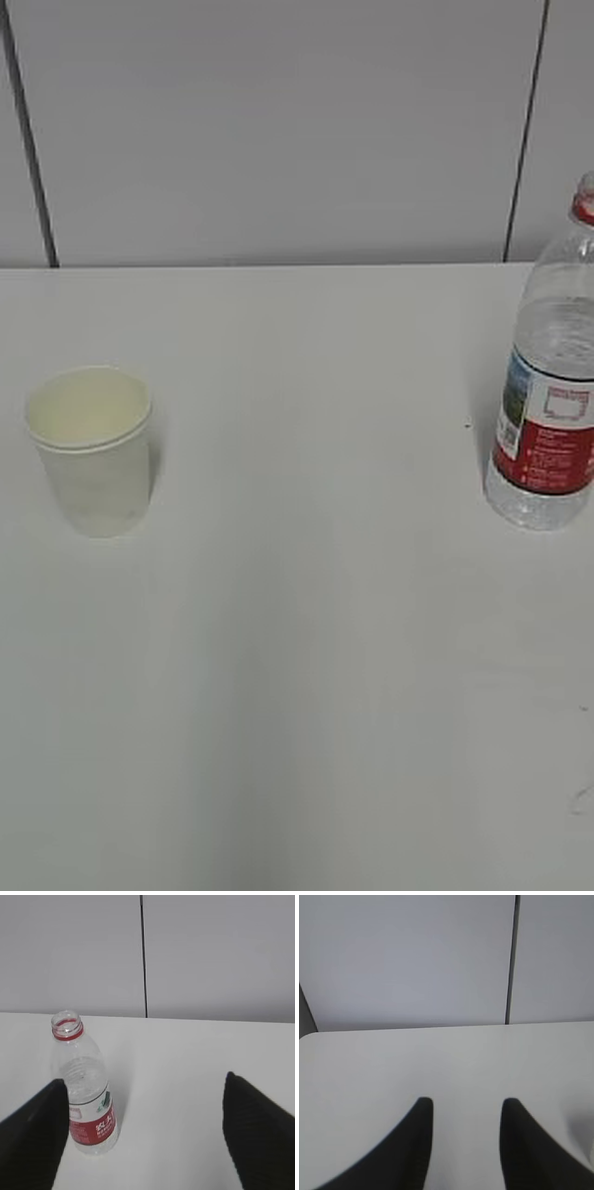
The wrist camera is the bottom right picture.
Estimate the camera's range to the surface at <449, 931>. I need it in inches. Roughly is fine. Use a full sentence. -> The surface at <449, 931> sits 20 inches from the camera.
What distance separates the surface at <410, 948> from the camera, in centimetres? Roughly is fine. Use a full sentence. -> Along the camera's viewing axis, the surface at <410, 948> is 52 centimetres out.
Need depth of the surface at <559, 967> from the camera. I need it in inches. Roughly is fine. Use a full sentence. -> The surface at <559, 967> is at a depth of 21 inches.
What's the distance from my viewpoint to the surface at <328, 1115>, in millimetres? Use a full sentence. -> The distance from the camera to the surface at <328, 1115> is 459 millimetres.
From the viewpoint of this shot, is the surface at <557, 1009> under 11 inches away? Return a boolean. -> false
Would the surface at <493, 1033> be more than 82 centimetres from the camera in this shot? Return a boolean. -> false
